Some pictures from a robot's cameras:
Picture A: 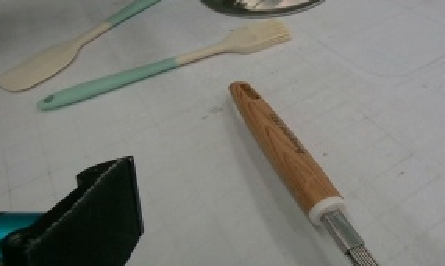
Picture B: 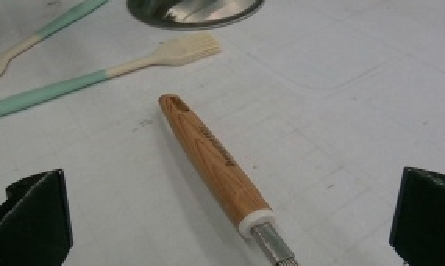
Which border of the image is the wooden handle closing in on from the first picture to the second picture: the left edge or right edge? left edge
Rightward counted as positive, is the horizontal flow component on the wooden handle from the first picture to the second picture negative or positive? negative
